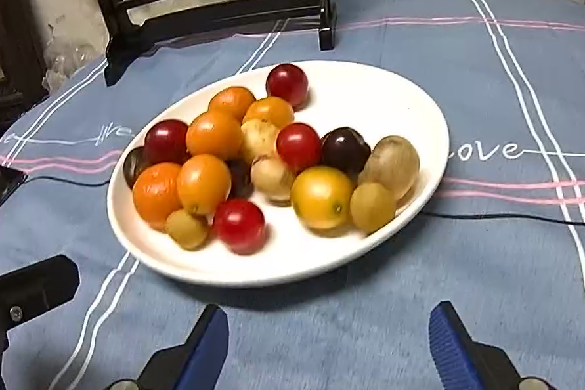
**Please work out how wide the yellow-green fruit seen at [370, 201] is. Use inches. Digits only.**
1.0

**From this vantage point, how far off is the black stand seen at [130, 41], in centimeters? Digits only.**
56.5

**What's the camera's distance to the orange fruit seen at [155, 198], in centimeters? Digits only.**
25.4

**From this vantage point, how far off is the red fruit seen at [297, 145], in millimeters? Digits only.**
249

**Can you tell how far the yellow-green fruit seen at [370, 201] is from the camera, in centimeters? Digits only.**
21.7

